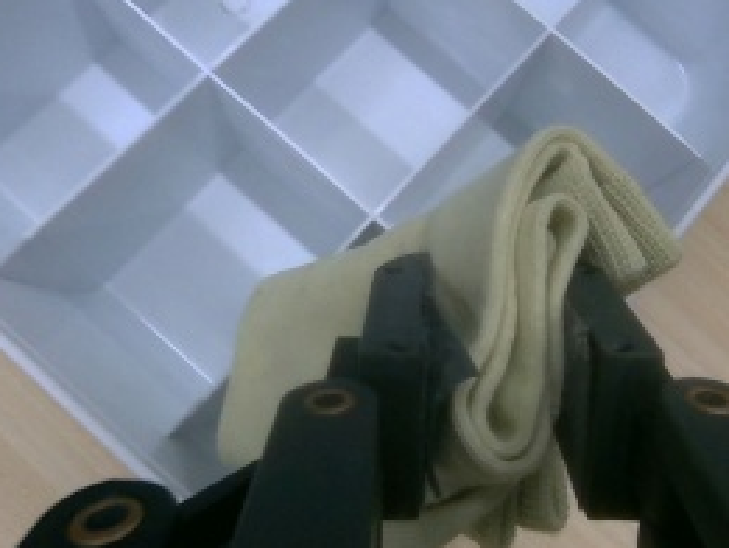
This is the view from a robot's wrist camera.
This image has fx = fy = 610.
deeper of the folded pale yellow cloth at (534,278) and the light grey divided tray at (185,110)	light grey divided tray
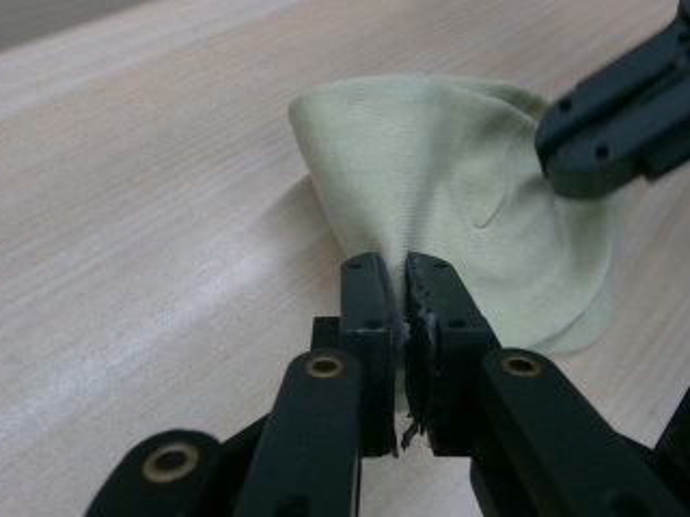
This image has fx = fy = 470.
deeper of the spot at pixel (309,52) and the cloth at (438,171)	spot at pixel (309,52)
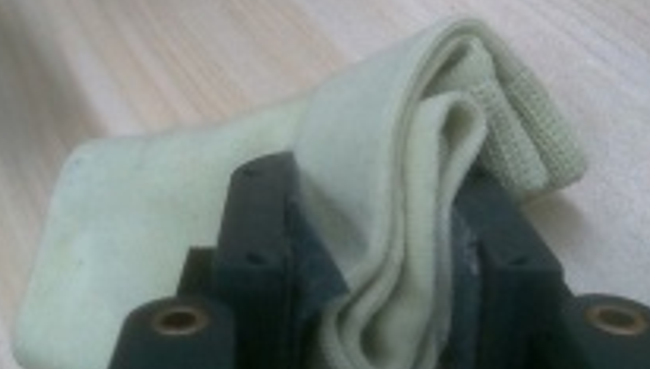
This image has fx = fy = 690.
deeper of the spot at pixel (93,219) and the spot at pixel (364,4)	spot at pixel (364,4)
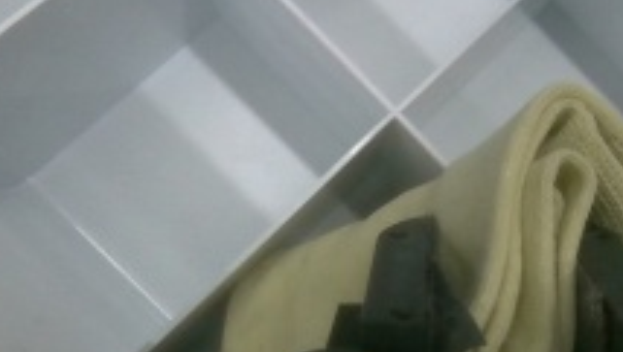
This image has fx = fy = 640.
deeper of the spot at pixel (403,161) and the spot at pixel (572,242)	spot at pixel (403,161)
